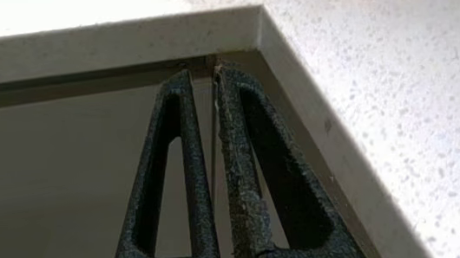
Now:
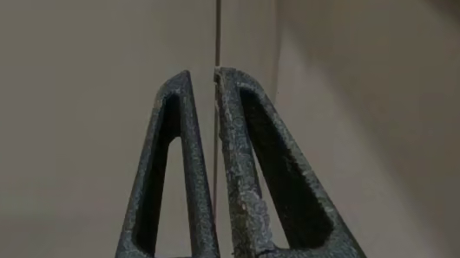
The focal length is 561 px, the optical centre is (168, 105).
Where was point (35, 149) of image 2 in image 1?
[64, 256]
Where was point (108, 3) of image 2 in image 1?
[125, 155]
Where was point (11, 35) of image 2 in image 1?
[49, 180]
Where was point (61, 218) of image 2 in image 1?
out of view
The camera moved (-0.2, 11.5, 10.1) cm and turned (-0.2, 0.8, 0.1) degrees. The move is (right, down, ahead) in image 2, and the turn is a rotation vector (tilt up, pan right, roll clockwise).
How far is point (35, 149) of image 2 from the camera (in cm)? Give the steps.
Match in image 1: (64, 256)
Lens distortion: small
Without the rotation = (64, 256) rotated by (0.2, -0.8, -0.1) degrees = (56, 254)
Parallax in y = 254 − 149 = 105 px
Pixels from centre = 254 − 105 = 149 px
Depth = (focal length × move down − pixels from centre × move ahead) / parallax = (561 × 11.5 − 149 × 10.1) / 105 = (6451.5 − 1504.9) / 105 = 4946.6 / 105 = 47.1 cm
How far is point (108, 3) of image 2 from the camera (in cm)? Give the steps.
Match in image 1: (125, 155)
Lens distortion: small
Without the rotation = (125, 155) rotated by (0.2, -0.8, -0.1) degrees = (117, 153)
Parallax in y = 153 − 3 = 150 px
Pixels from centre = 153 − 105 = 48 px
Depth = (focal length × move down − pixels from centre × move ahead) / parallax = (561 × 11.5 − 48 × 10.1) / 150 = (6451.5 − 484.8) / 150 = 5966.7 / 150 = 39.8 cm
